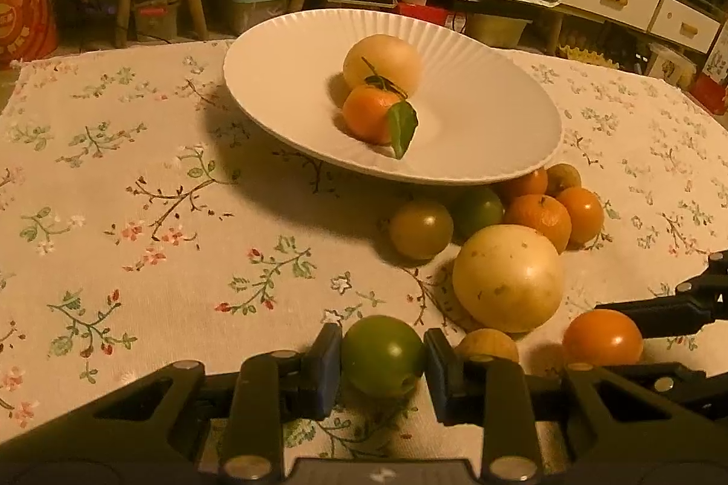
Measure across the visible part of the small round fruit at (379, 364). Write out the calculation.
Real span ≈ 3.0 cm
Edge pixels: (370, 399), (393, 317)
Span in pixels = √((393 − 370)² + (399 − 317)²) = 85 px
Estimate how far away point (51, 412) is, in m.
0.124
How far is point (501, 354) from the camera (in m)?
0.163
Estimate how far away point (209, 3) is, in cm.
102.1
